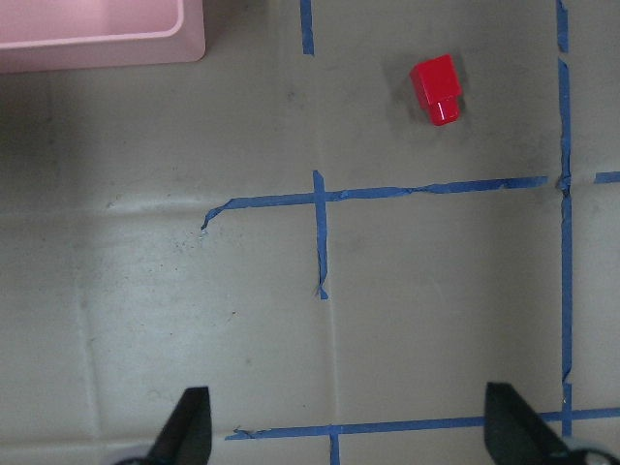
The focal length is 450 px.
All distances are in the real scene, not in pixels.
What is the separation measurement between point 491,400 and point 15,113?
0.485 m

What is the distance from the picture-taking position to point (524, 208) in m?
0.439

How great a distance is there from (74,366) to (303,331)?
0.791 feet

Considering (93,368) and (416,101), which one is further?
(93,368)

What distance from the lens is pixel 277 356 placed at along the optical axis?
0.460 meters

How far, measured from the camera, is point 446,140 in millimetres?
433

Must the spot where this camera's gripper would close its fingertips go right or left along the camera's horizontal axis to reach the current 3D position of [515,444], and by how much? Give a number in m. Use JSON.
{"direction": "right", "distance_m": 0.044}

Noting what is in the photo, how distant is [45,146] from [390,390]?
422mm

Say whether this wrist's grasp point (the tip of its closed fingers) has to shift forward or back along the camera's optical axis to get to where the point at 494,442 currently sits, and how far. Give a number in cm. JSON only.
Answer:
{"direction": "back", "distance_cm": 2.2}

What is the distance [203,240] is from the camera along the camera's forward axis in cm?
44.8

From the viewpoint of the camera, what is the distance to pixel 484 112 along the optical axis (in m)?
0.429

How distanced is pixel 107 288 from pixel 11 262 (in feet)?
0.330

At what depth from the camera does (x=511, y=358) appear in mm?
457

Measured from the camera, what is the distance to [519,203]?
0.439 m

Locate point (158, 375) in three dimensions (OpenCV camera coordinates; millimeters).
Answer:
(-159, 147, 465)

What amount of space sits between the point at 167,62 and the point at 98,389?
1.106 ft

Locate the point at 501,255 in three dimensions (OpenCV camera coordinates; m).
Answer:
(0.187, 0.022, 0.445)

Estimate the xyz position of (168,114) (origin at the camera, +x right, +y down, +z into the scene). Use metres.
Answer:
(-0.139, -0.113, 0.434)

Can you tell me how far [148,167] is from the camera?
440 millimetres

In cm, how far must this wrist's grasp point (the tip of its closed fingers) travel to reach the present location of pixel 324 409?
33.1

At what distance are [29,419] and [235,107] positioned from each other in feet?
1.288

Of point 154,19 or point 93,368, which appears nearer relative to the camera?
point 154,19

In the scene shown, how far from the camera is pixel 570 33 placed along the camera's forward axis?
42.0cm

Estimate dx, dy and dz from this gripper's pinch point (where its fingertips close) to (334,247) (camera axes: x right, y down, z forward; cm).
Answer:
(1.1, -4.3, 28.6)
